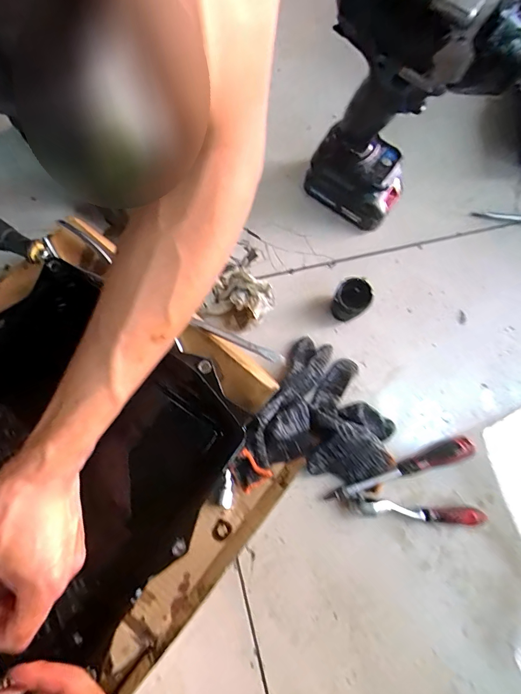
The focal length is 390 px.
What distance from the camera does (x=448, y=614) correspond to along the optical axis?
386 mm

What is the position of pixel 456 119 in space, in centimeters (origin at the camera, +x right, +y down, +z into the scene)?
(25.1, -29.2, 49.7)

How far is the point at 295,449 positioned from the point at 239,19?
347 mm

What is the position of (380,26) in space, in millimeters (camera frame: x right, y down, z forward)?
(91, -245, 295)

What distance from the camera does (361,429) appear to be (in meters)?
0.396

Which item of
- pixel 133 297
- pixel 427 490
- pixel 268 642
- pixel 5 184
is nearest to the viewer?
pixel 133 297

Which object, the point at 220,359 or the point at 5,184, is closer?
the point at 220,359

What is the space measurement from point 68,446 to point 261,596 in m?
0.253

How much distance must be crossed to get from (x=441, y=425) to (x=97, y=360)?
1.178 ft

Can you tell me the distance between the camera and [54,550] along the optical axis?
0.878ft

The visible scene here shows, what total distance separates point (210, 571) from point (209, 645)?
6.7 centimetres

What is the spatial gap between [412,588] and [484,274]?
0.350 meters

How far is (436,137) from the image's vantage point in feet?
1.666

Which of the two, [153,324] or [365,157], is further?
[365,157]

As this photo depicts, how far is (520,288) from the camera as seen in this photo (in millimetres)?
447

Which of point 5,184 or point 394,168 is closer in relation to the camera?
point 394,168

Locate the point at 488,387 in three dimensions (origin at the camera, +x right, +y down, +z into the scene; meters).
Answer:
(0.254, 0.045, 0.433)

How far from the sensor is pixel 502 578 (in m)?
0.390

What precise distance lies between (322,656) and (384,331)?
33.6 centimetres

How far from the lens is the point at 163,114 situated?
0.634 ft

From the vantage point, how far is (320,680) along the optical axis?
14.54 inches

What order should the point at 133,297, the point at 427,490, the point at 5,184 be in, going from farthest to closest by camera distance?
the point at 5,184
the point at 427,490
the point at 133,297

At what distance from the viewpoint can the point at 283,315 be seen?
0.455m
